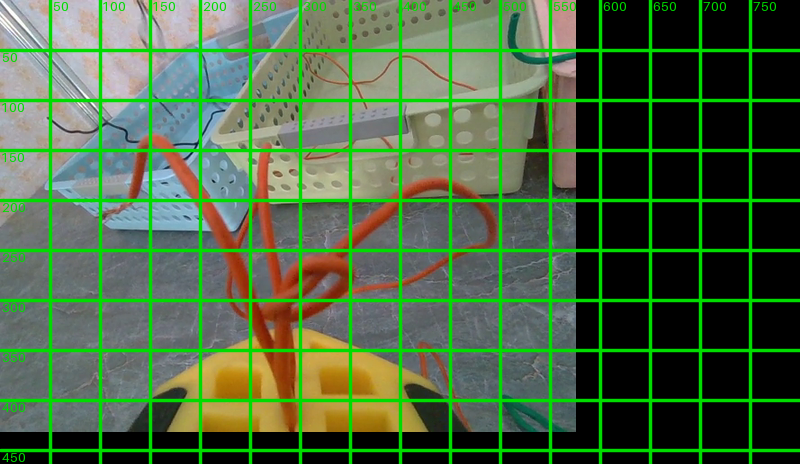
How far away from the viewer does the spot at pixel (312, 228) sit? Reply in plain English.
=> The distance between the camera and the spot at pixel (312, 228) comes out to 27.7 cm.
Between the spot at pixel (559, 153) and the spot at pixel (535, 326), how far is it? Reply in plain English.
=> A straight line from the spot at pixel (535, 326) to the spot at pixel (559, 153) would be 9.5 cm long.
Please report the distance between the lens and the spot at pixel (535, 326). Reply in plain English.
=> The camera sees the spot at pixel (535, 326) at a depth of 16.9 cm.
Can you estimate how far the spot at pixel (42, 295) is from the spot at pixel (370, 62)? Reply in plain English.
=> The segment joining the spot at pixel (370, 62) and the spot at pixel (42, 295) has a length of 45.5 cm.
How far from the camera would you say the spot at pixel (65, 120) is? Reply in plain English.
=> The distance from the camera to the spot at pixel (65, 120) is 70.3 cm.
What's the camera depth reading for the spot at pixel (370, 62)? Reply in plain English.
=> The camera depth at the spot at pixel (370, 62) is 41.7 cm.
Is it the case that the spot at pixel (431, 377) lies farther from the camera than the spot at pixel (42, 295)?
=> No.
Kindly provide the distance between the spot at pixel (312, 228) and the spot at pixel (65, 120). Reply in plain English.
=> The estimated distance from the spot at pixel (65, 120) to the spot at pixel (312, 228) is 66.7 cm.
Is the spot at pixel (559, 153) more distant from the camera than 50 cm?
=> No.
